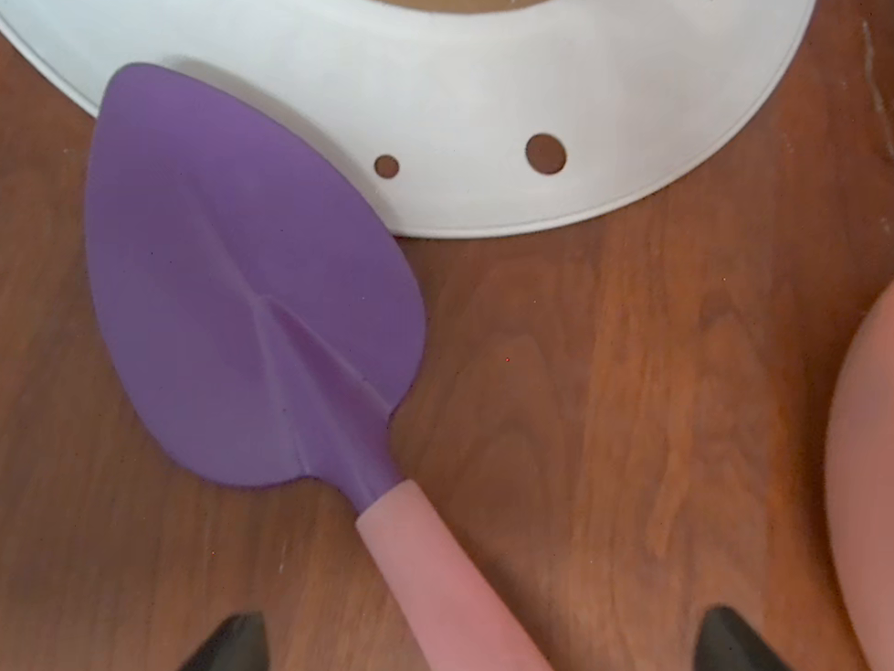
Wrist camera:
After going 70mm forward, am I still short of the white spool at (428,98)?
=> yep
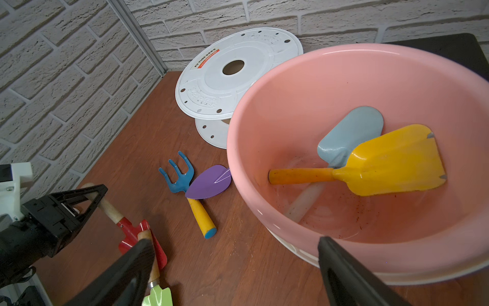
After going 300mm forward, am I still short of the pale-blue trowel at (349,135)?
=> nope
